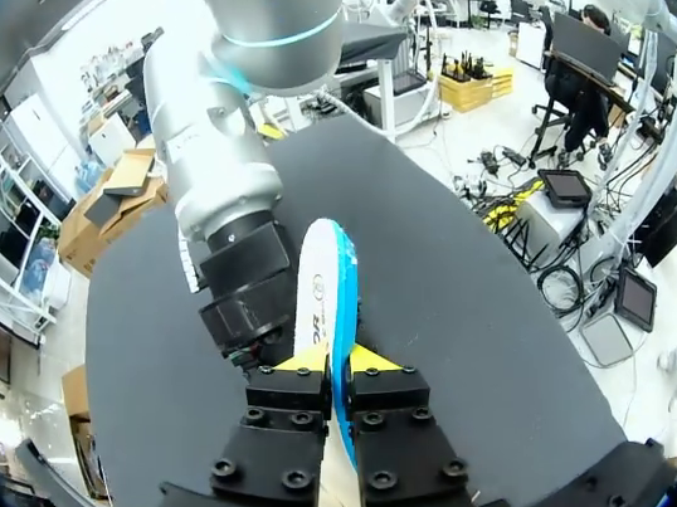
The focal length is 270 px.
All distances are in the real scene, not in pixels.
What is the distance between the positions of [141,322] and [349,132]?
0.476m

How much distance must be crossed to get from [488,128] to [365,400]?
208.7 cm

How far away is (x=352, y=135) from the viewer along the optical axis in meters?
0.440

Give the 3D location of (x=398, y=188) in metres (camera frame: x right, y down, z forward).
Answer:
(0.083, -0.090, 0.354)

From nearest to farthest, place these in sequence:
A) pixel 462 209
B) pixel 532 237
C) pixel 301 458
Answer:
pixel 301 458 < pixel 462 209 < pixel 532 237

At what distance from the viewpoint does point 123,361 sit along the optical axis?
0.282 metres

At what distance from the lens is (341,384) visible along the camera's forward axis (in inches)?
4.08

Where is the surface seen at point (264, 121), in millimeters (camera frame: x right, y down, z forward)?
(-604, -1078, 1927)

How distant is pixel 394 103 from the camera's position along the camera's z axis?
1.380 metres

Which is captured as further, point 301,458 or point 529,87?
point 529,87

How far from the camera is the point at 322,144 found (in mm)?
441

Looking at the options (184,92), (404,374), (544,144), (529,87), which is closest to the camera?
(404,374)

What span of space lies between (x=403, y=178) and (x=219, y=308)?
1.019 feet

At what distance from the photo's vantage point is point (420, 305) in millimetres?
264

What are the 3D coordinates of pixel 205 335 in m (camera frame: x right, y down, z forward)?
(-0.163, 0.101, 0.287)

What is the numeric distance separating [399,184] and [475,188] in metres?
1.112

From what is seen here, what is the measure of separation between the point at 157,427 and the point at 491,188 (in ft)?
5.319

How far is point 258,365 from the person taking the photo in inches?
8.51

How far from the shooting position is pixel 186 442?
215 millimetres

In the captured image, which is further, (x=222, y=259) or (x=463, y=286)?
(x=463, y=286)

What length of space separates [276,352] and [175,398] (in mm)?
172

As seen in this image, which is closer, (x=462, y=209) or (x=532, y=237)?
(x=462, y=209)

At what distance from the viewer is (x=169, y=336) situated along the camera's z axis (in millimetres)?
294
